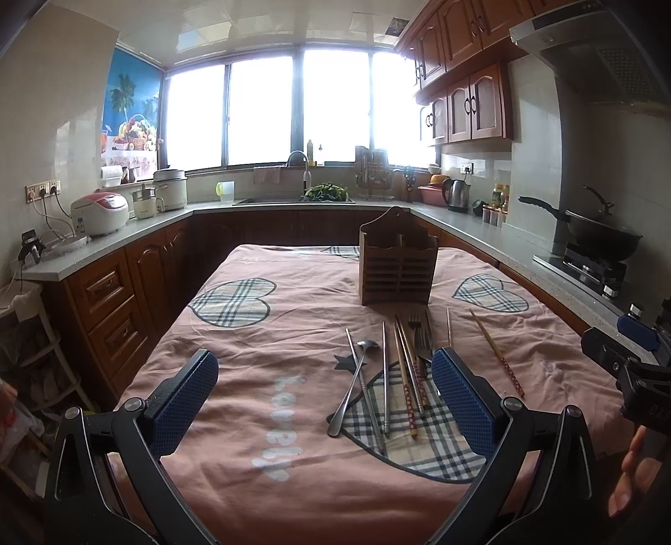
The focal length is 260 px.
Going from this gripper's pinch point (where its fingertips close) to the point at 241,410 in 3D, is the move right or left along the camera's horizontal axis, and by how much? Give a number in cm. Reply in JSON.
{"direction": "left", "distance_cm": 9.1}

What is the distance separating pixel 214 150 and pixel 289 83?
926mm

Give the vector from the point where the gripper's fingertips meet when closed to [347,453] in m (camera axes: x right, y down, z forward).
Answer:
(0.024, 0.137, 0.075)

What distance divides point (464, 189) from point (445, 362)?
177.0 centimetres

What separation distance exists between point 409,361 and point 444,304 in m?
0.215

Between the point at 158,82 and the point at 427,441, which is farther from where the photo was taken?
the point at 158,82

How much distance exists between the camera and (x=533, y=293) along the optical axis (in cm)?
52.4

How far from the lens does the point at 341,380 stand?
30.5cm

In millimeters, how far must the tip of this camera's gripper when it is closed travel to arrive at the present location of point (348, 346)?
254

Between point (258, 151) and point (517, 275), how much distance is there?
7.158 feet

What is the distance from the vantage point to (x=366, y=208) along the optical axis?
1542mm

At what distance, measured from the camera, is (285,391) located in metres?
0.287

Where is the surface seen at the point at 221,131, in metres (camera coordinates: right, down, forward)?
(-0.924, -1.308, 1.977)

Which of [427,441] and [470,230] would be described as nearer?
[427,441]

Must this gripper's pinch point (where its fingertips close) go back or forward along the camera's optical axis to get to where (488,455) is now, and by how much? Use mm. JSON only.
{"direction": "back", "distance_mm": 80}

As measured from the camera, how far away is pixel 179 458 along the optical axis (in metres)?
0.177

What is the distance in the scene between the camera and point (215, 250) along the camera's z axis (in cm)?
162.0

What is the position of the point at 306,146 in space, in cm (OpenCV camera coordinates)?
(-12.9, -102.7, 189.7)

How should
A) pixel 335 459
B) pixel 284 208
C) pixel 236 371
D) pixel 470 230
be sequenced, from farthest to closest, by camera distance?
pixel 284 208 > pixel 470 230 > pixel 236 371 > pixel 335 459

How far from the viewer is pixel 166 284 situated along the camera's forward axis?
1242mm

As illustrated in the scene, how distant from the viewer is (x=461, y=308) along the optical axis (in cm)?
47.1

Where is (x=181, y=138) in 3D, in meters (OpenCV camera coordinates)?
(-1.363, -1.319, 1.979)

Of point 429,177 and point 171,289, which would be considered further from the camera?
point 429,177

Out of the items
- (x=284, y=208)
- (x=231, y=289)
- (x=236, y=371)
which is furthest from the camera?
(x=284, y=208)

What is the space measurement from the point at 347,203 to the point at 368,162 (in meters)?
0.469

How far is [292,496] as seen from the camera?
157mm

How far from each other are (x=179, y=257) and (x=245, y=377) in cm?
135.2
